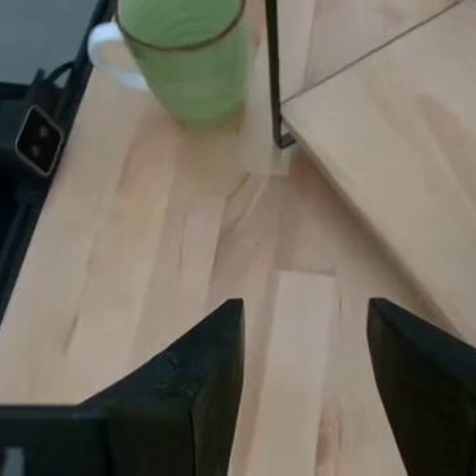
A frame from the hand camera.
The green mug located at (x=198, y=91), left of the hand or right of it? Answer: Left, I think.
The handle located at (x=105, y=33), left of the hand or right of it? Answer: Left, I think.
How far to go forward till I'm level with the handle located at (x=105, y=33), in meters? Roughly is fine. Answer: 0.23 m ahead.
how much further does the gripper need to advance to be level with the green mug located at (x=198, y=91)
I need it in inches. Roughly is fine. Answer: 9 in in the pointing direction.
